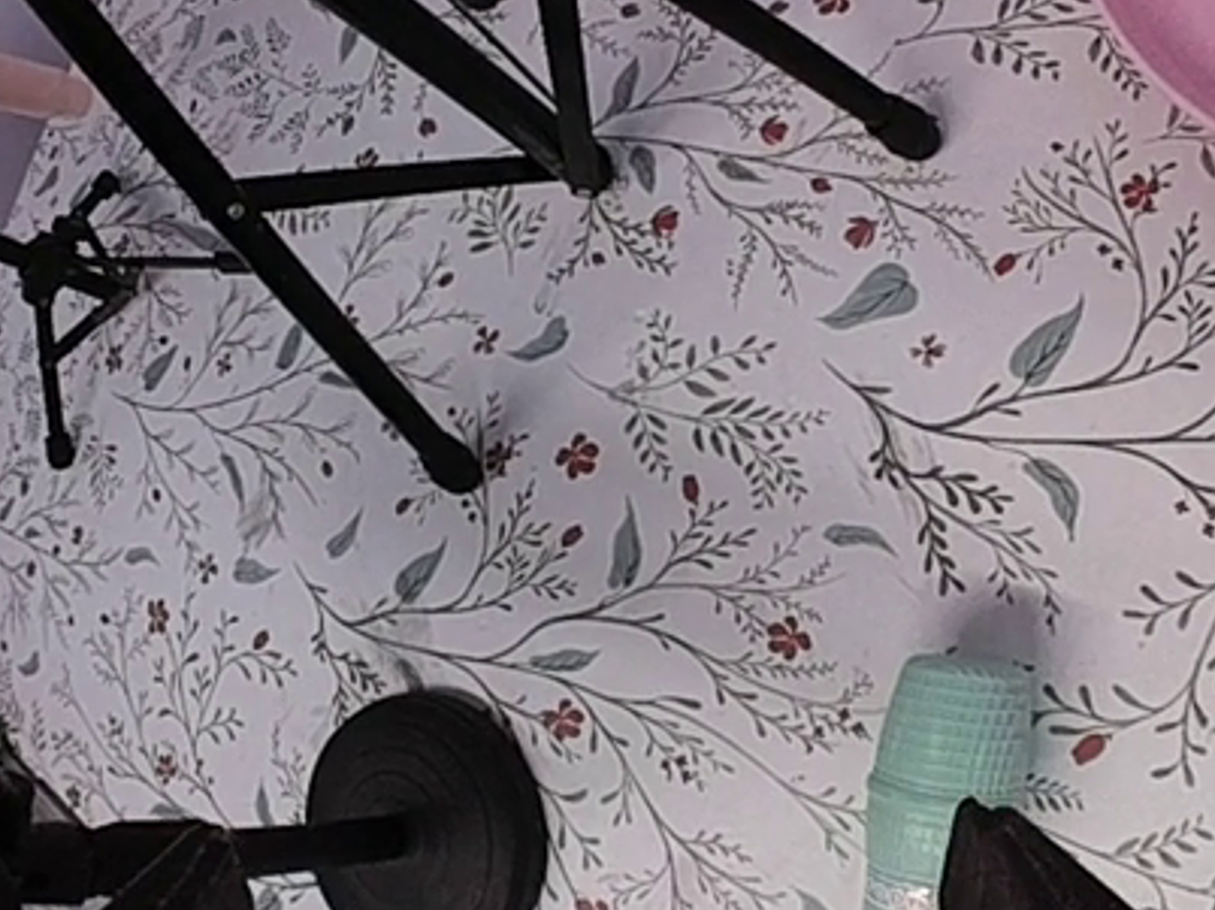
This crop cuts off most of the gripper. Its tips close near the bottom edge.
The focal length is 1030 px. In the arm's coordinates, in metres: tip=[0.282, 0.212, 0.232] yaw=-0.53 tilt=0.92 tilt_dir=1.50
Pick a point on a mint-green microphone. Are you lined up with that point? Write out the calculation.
Mint-green microphone: at (956, 739)
Spot straight below the gripper: (959, 758)
Offset right in the picture: about -0.001 m
Offset up in the picture: about 0.005 m
Picture right, in the arm's axes = (cos(yaw), sin(yaw)) = (cos(-0.53), sin(-0.53)) = (0.863, -0.506)
Picture up, in the arm's axes = (-sin(yaw), cos(yaw)) = (0.506, 0.863)
Move = offset right * picture right + offset up * picture up = -0.001 * (0.863, -0.506) + 0.005 * (0.506, 0.863) = (0.002, 0.005) m
Target = tip + move = (0.282, 0.212) + (0.002, 0.005) = (0.284, 0.217) m
Length of the move = sqrt(0.002^2 + 0.005^2) = 0.005 m
Lined up (within 0.02 m)? 0.005 < 0.02, so yes
